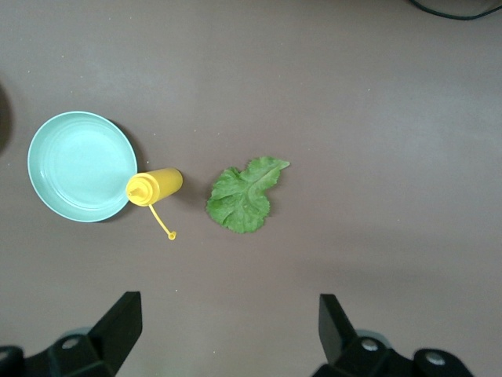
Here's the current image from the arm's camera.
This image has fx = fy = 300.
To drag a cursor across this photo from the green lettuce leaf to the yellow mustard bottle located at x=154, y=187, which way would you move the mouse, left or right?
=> Left.
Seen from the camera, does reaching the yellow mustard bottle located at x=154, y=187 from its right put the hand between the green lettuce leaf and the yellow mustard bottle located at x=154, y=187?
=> Yes.
